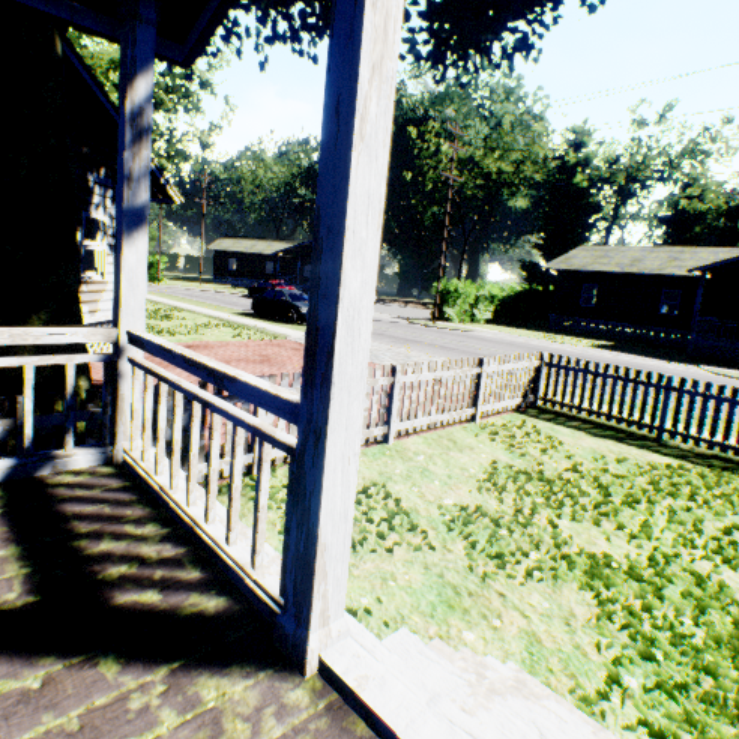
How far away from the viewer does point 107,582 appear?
8.01 feet

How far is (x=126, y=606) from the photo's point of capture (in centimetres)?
230

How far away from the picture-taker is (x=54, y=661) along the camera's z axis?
1951 mm

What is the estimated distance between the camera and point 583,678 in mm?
3621

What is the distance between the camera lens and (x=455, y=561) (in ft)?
15.9

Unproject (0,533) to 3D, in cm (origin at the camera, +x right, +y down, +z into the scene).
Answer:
(-213, 94, 271)

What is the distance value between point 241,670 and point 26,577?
1.27 meters

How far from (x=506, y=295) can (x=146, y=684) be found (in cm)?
3743

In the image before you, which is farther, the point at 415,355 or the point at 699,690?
the point at 415,355

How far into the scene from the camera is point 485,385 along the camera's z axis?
32.3 ft

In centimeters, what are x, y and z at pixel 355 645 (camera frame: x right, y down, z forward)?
(-7, 117, 215)

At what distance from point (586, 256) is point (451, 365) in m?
33.2

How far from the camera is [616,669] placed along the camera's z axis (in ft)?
12.1

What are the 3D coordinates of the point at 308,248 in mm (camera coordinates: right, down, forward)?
(-7196, -14223, 54735)

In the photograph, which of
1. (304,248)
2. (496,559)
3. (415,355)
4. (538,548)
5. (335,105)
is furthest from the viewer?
(304,248)

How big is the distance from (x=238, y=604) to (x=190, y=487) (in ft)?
2.79

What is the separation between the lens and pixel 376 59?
1670mm

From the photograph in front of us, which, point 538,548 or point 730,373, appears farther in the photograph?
point 730,373

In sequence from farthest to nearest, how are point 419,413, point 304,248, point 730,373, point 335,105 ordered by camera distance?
point 304,248
point 730,373
point 419,413
point 335,105

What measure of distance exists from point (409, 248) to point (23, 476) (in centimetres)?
7343

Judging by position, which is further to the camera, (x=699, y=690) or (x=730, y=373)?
(x=730, y=373)

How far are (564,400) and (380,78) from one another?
10.4 meters

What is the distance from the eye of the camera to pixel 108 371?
3.65 meters
